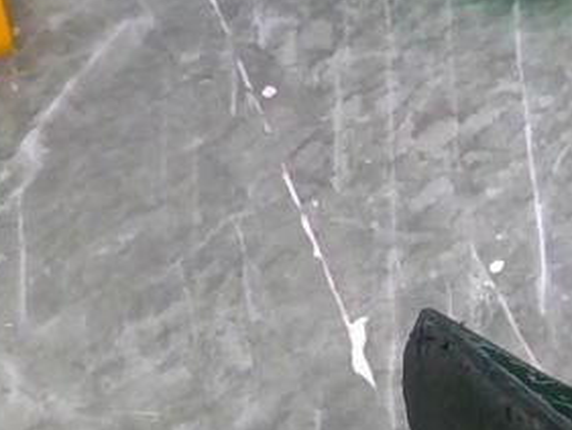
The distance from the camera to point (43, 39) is 42 centimeters.
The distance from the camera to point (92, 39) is 43 centimeters.
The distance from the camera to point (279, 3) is 46 centimeters.
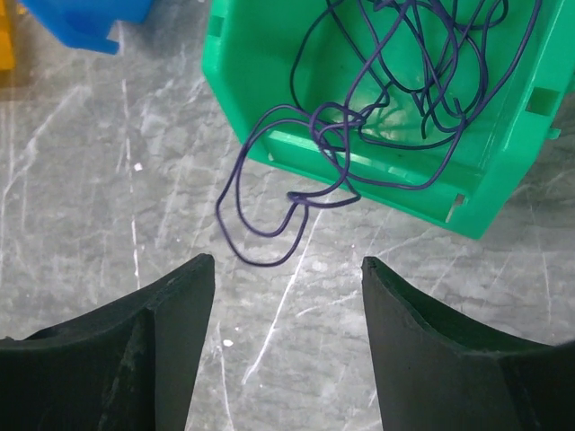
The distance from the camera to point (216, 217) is 26 centimeters.
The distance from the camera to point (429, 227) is 20 centimeters.
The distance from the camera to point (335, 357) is 24 centimeters.
